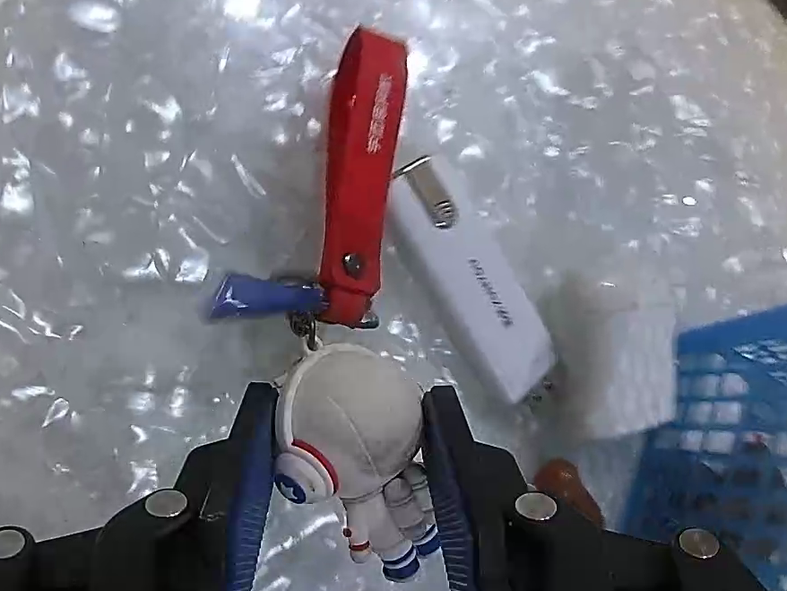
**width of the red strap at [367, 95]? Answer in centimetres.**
That'd be about 1.8 cm.

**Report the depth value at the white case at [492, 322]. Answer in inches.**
Roughly 7.3 in.

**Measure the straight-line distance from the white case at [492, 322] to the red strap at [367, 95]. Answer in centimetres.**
About 8.8 cm apart.

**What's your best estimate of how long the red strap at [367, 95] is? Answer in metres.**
0.085 m or so.

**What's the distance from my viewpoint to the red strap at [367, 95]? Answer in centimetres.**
15.0 cm, roughly.

